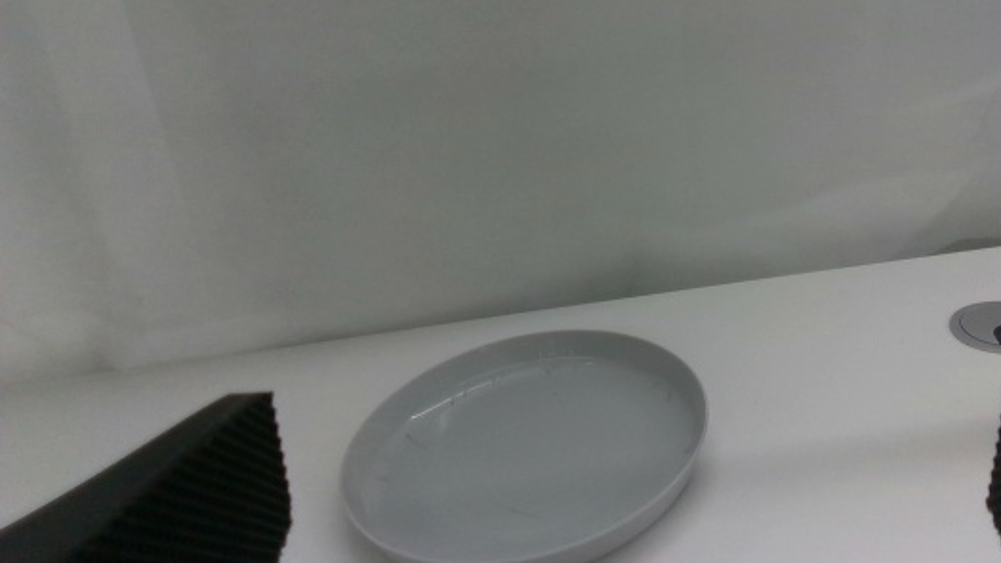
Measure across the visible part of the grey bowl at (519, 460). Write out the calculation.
True size ~ 18.1 cm
Opposite edges: (349, 447), (698, 447)
Size in the image = 698 - 349 = 349 px
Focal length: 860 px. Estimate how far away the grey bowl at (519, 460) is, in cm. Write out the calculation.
Distance = focal length * true size / size in the image = 860 * 18.1 / 349 = 44.6 cm
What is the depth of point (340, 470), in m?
0.429
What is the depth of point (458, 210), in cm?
59.1
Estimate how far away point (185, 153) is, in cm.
55.8
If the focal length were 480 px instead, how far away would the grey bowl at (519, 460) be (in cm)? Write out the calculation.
Distance = focal length * true size / size in the image = 480 * 18.1 / 349 = 24.9 cm
